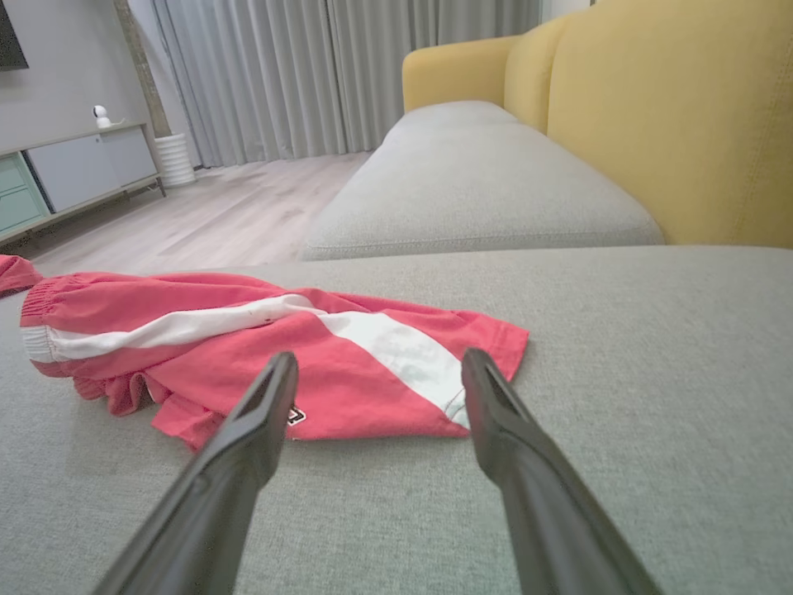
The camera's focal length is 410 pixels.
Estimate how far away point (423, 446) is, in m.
0.21
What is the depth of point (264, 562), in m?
0.17
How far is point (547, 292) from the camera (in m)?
0.32
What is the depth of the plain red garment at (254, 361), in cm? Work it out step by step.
Physical size ≈ 27.9 cm
Opposite edges: (32, 360), (518, 363)
Size in the image = √((518 - 32)² + (363 - 360)²) = 486 px
Depth = focal length × physical size / size in the image = 410 × 27.9 / 486 = 23.5 cm
